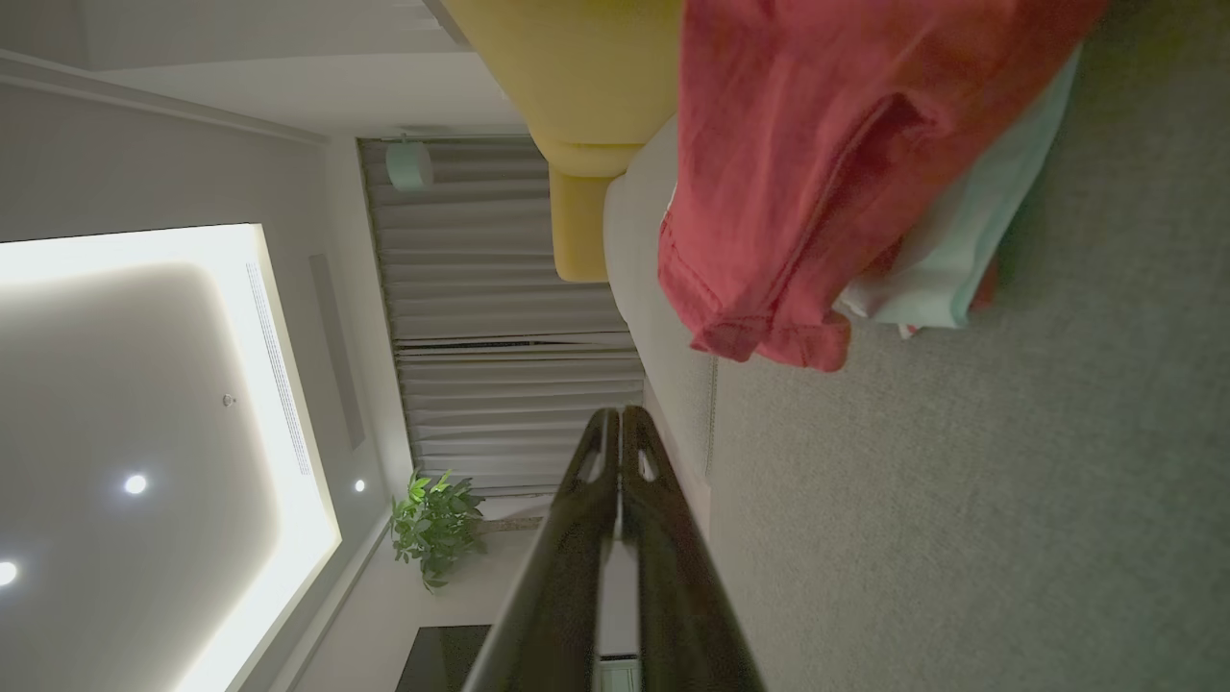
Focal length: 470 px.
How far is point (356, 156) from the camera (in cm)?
325.0
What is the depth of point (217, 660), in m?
2.331
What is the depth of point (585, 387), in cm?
397.4
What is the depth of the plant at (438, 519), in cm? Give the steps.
Real size ≈ 71.9 cm
Edge pixels: (437, 483), (441, 585)
Apparent size = √((441 − 437)² + (585 − 483)²) = 102 px
Depth = focal length × real size ÷ apparent size = 470 × 71.9 ÷ 102 = 331.3 cm
